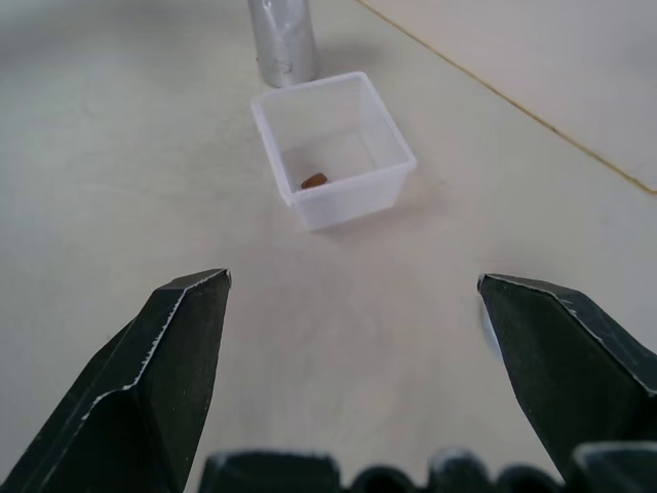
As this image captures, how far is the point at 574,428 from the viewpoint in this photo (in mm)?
68

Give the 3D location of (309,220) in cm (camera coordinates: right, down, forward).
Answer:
(-0.8, -1.5, 25.5)

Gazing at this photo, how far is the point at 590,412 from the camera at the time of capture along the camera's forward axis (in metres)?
0.065

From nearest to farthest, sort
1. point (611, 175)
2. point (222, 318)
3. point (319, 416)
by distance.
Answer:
1. point (222, 318)
2. point (319, 416)
3. point (611, 175)

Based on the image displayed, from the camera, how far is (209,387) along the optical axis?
0.085 meters

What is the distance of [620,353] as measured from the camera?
6.1 centimetres

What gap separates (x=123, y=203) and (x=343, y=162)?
16.0 cm

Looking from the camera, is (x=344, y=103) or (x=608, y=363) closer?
(x=608, y=363)

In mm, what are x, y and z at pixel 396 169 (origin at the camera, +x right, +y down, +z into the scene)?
(44, -45, 241)

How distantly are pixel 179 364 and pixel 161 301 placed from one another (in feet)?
0.040

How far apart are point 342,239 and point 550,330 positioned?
18.6 centimetres

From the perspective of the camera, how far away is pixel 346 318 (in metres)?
0.228

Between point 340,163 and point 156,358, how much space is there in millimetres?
248

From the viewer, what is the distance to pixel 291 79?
337 millimetres

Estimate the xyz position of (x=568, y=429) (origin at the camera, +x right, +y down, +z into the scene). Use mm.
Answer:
(43, 33, 70)

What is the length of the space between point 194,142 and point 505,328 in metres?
0.277

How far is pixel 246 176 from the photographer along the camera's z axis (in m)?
0.290

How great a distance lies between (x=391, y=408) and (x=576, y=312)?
15.0 centimetres

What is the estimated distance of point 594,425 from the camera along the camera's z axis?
0.064 m

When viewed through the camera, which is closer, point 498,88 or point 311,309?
point 311,309

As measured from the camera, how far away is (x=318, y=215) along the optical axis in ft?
0.832

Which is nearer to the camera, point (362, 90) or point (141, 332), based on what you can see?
point (141, 332)

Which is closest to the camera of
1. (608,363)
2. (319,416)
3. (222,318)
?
(608,363)
